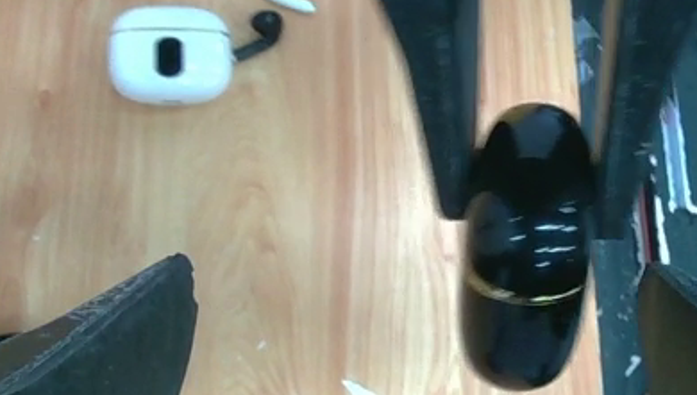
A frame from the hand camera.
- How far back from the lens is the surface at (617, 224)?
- 0.134 metres
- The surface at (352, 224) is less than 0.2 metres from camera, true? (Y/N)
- N
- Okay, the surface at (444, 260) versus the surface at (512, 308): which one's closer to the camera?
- the surface at (512, 308)
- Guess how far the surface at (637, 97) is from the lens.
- 0.115 metres
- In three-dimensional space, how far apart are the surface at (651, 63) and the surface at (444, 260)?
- 0.261 metres
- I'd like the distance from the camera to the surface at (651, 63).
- 0.111 metres
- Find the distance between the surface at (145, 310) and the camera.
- 0.126 metres
